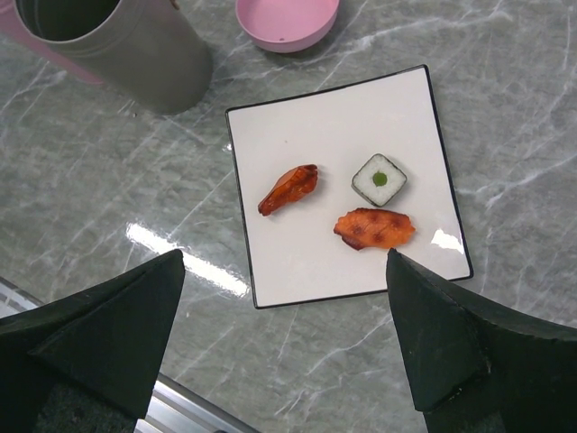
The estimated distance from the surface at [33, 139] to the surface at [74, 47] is 24 cm.
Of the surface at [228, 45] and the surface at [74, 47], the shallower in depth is the surface at [74, 47].
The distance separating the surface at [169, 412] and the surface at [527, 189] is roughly 45 cm.
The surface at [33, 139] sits 45 cm from the camera.
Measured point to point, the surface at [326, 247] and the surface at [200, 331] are 17 cm apart.
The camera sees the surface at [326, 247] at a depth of 36 cm.
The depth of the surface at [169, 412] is 39 cm.
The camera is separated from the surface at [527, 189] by 35 cm.
